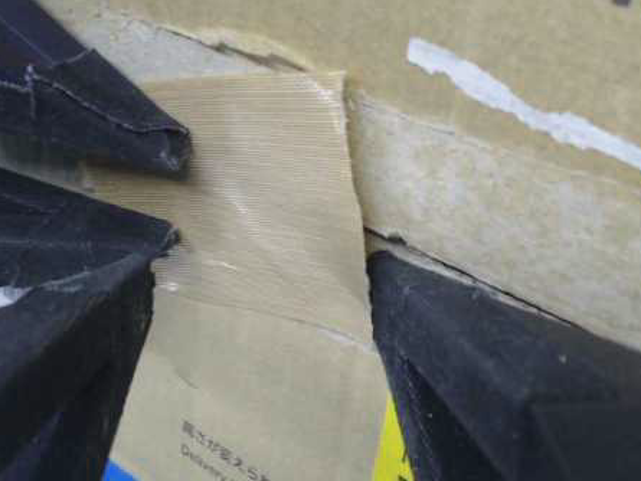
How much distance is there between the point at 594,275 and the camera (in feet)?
0.445

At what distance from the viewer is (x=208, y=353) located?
0.183 metres

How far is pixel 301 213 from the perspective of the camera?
15.5 cm

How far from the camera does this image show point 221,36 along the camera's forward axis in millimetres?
152

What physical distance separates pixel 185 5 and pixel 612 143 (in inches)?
2.88

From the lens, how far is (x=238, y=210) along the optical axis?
16.2 centimetres

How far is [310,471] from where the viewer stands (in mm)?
181

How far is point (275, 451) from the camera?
0.605 feet

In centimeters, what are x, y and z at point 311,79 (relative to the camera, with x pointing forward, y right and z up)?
(14.4, -0.1, 2.5)

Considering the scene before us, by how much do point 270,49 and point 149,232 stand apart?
0.039 m

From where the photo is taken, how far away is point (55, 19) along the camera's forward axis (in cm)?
15.6

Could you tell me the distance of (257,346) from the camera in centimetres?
17.4

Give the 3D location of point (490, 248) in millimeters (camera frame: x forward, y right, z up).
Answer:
(143, 26, -1)

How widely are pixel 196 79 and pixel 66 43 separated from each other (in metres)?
0.023

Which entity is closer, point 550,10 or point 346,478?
point 550,10

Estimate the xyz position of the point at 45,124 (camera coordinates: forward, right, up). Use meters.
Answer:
(0.137, -0.042, 0.018)

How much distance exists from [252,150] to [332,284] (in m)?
0.027

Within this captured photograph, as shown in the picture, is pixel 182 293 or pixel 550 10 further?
pixel 182 293

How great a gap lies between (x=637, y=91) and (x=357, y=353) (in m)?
0.066
